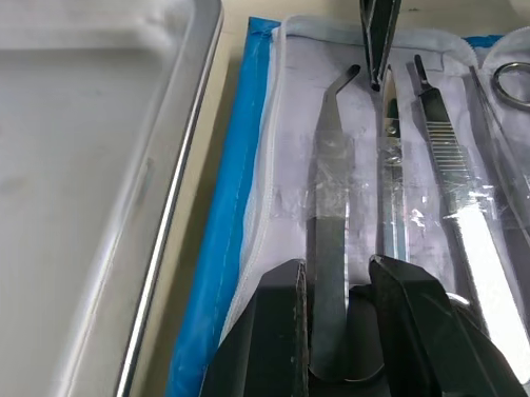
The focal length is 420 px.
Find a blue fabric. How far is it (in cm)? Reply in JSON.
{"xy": [215, 281], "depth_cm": 10.0}
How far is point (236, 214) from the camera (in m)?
0.11
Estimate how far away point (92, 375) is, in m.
0.09
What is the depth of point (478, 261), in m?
0.11
